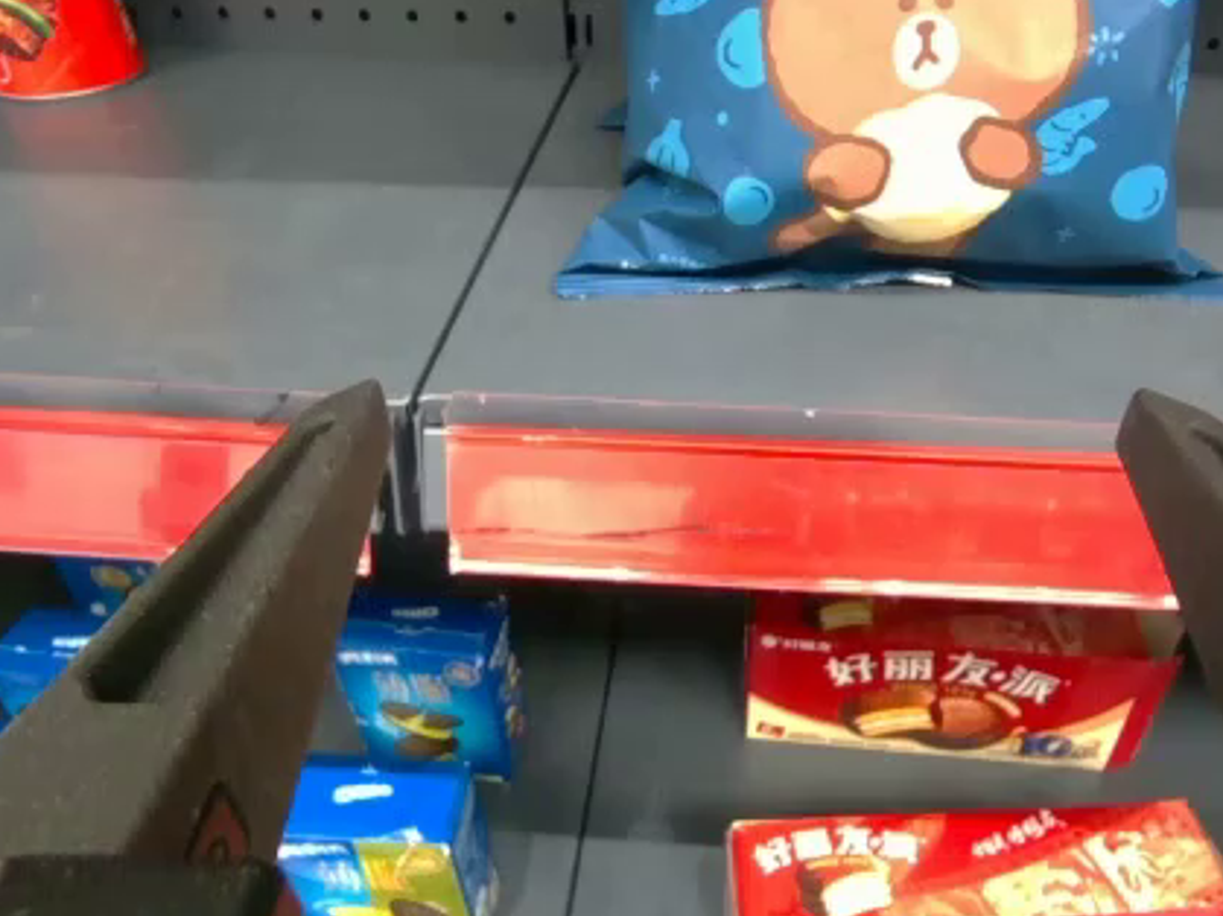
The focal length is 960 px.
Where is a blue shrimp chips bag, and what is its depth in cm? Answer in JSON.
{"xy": [888, 97], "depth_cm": 28.7}
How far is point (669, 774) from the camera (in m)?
0.625
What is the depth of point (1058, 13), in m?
0.285
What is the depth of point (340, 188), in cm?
37.2
